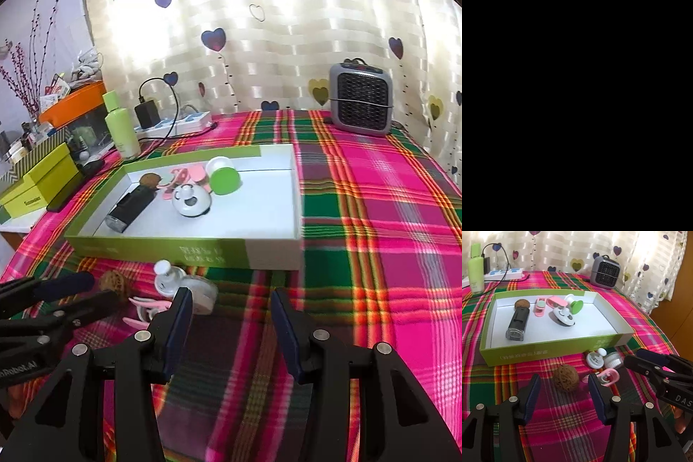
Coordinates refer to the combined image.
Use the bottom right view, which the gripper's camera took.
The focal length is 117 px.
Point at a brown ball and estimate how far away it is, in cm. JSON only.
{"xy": [566, 378], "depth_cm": 11.9}
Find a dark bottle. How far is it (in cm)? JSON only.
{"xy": [517, 323], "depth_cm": 16.1}
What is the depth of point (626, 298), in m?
0.423
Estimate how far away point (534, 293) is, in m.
0.218
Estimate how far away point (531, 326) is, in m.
0.191
